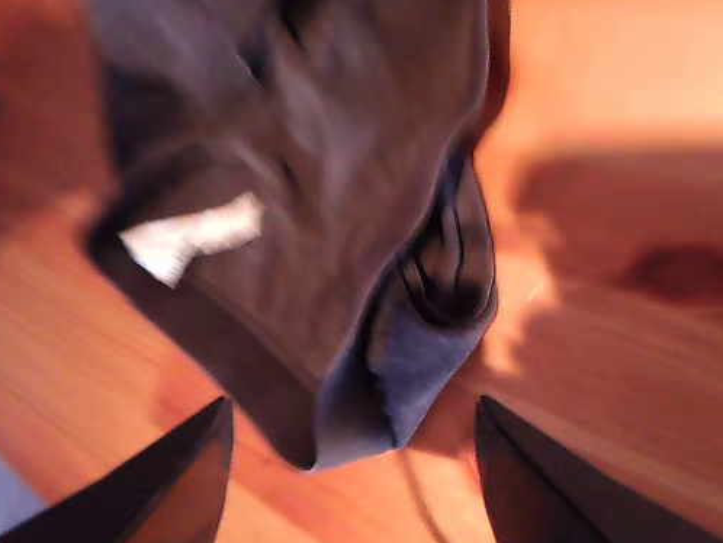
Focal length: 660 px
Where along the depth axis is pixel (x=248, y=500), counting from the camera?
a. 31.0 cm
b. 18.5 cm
a.
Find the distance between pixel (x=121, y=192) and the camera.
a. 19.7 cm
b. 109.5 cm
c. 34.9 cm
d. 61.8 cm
c.
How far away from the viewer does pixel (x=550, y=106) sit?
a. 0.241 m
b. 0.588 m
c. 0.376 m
a.
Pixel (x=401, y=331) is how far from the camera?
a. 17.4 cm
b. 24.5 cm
b.
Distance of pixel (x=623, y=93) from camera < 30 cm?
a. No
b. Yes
b.
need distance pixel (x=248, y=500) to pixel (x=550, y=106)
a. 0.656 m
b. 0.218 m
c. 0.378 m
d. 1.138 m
b.
